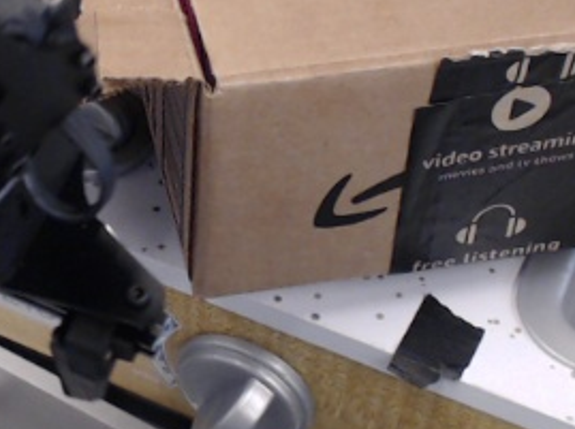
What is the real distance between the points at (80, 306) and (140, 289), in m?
0.015
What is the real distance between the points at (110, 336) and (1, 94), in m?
0.094
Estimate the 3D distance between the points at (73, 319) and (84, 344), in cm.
0.9
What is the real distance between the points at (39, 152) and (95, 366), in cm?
5.9
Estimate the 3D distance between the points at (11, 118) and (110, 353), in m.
0.093
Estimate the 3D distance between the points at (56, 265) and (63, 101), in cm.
6.2
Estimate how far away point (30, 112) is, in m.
0.261
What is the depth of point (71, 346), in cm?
32.5
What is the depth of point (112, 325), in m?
0.323
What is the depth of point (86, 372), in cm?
33.6
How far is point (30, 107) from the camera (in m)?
0.260
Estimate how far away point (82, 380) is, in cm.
34.8
